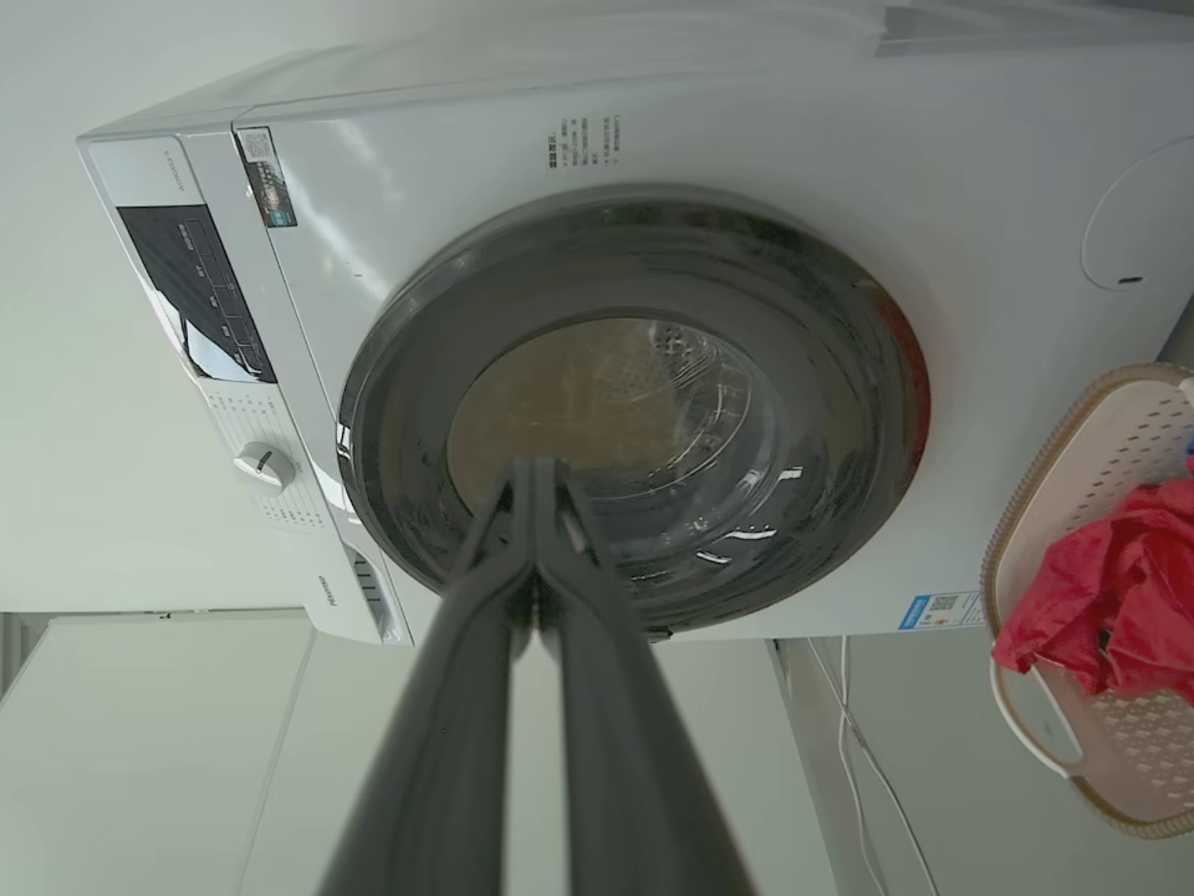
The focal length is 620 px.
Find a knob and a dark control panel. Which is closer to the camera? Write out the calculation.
Knob: at (266, 464), depth ≈ 57.8 cm
Dark control panel: at (194, 300), depth ≈ 48.5 cm
Compare the depths: 48.5 < 57.8
Closer to the camera: dark control panel
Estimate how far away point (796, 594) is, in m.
0.675
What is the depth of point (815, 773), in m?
1.271
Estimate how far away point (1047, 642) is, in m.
0.485
